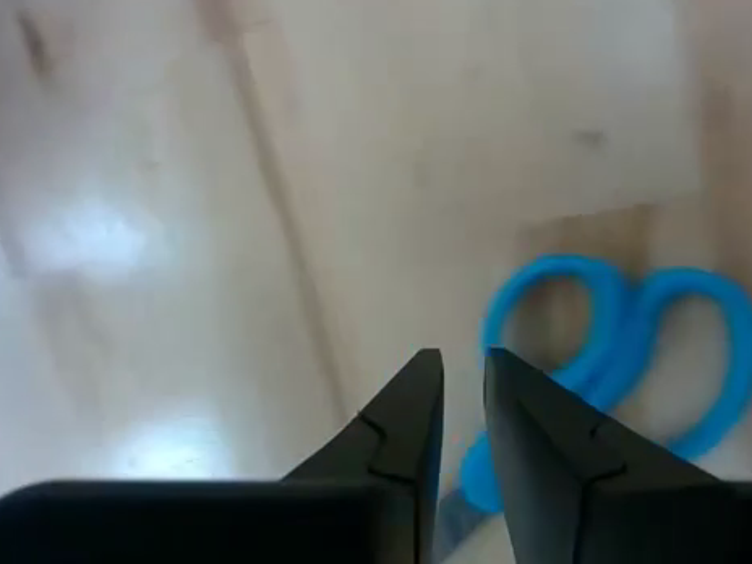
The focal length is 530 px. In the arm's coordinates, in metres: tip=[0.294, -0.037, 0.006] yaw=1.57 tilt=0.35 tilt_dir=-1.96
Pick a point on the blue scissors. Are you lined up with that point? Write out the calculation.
Blue scissors: pixel (602, 375)
Where the gripper would land: (488, 336)
Offset right in the picture ≈ 0.027 m
Offset up in the picture ≈ -0.005 m
Picture right, in the arm's axes = (cos(yaw), sin(yaw)) = (cos(1.57), sin(1.57)) = (0.001, 1.000)
Picture up, in the arm's axes = (-sin(yaw), cos(yaw)) = (-1.000, 0.001)
Move = offset right × picture right + offset up × picture up = 0.027 × (0.001, 1.000) + (-0.005) × (-1.000, 0.001) = (0.005, 0.027) m
New position = tip + move = (0.294, -0.037) + (0.005, 0.027) = (0.299, -0.010) m
Distance to move = √(0.005² + 0.027²) = 0.027 m
Lined up (within 0.02 m)? 0.027 ≥ 0.02, so no
